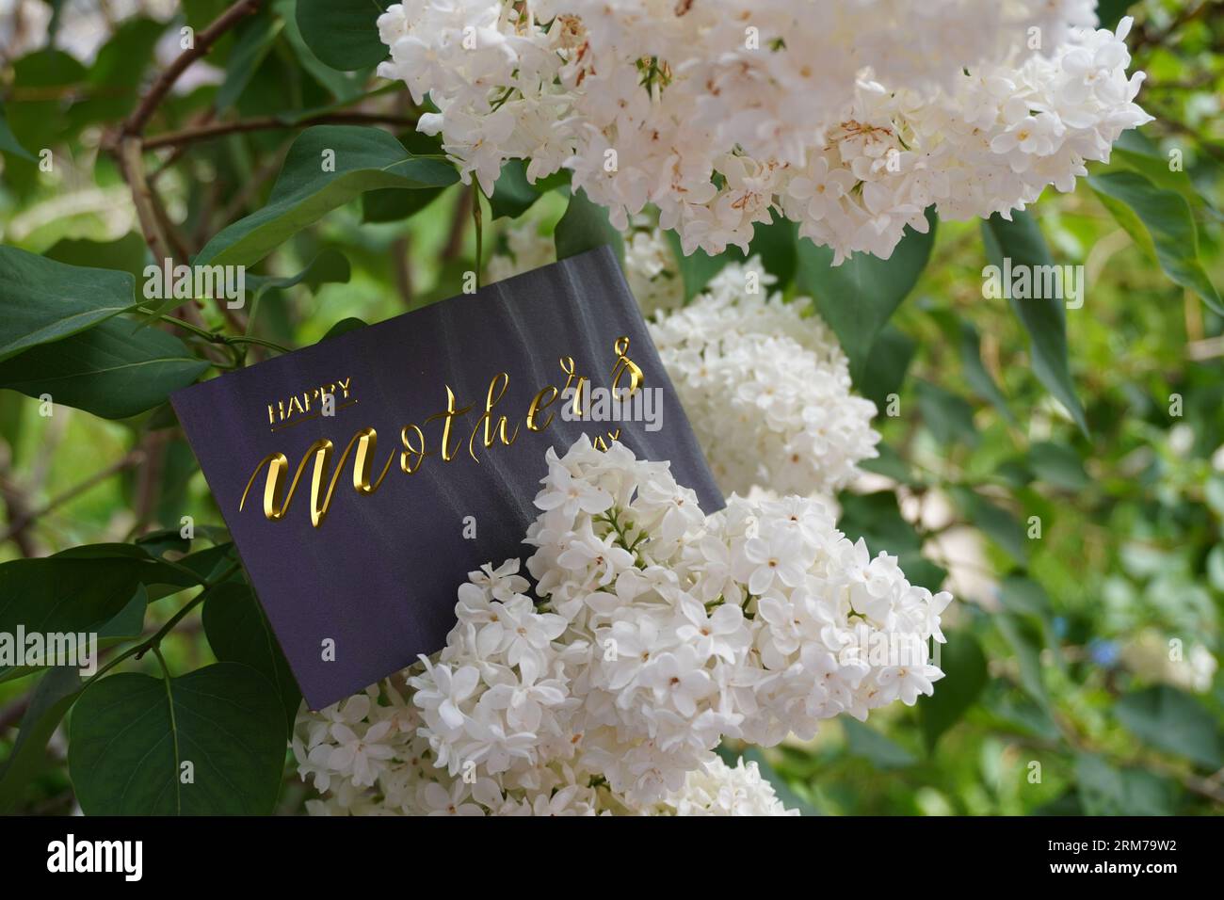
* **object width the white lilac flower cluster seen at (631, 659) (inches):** 4
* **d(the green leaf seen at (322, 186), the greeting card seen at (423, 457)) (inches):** 3
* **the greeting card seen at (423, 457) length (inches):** 6
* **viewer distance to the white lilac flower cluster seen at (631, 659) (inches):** 18
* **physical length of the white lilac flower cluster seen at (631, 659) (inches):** 8
